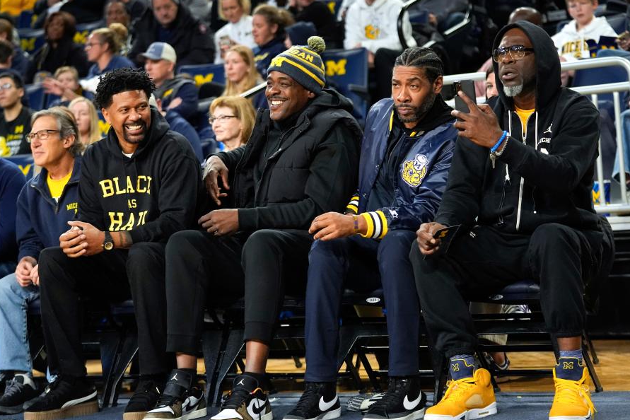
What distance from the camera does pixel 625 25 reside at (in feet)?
44.2

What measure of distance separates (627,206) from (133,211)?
2770mm

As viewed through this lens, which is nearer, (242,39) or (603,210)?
(603,210)

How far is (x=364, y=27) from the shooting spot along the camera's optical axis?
15272mm

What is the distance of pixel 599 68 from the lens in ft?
38.1

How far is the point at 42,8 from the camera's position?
2324cm

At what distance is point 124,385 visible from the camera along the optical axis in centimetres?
970

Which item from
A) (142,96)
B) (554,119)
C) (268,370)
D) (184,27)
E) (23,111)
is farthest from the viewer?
(184,27)

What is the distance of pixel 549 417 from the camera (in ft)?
20.5

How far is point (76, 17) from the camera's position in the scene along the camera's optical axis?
70.9 ft

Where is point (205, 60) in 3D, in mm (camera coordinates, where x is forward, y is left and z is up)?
(17018, 995, 1357)

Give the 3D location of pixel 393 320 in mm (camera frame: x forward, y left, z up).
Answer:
(6695, -280, -395)

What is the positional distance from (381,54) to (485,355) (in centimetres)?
586

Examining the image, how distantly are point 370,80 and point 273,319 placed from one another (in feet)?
25.6

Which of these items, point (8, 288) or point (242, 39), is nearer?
point (8, 288)

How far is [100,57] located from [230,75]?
333 centimetres

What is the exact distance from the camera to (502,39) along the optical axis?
7162 millimetres

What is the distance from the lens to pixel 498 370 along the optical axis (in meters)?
7.38

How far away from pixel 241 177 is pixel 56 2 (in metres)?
14.8

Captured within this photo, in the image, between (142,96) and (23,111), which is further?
(23,111)

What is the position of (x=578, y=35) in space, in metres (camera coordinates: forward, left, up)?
(13.26, -1.86, 1.24)

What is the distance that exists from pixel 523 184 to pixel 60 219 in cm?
297

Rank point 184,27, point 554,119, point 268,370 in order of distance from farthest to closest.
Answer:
point 184,27, point 268,370, point 554,119
